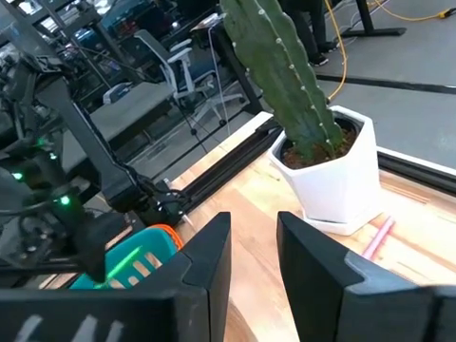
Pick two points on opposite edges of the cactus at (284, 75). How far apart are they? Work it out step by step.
Real size ≈ 6.1 cm
Edge pixels: (260, 86), (309, 64)
Size in pixels = √((309 − 260)² + (86 − 64)²) = 54 px
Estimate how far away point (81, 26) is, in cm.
118.1
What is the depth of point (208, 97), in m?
3.346
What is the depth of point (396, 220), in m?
0.426
